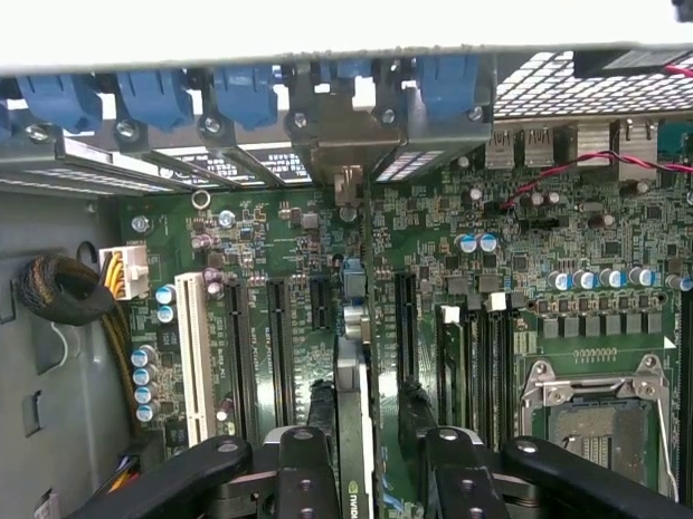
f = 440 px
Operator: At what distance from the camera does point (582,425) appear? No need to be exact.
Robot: 9 inches.
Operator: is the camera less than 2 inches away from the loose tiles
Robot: I don't see the loose tiles anywhere in the frame.
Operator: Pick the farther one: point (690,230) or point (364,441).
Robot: Point (690,230).
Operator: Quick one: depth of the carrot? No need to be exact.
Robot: I can't see the carrot here.
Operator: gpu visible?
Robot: Yes.
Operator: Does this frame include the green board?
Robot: Yes.
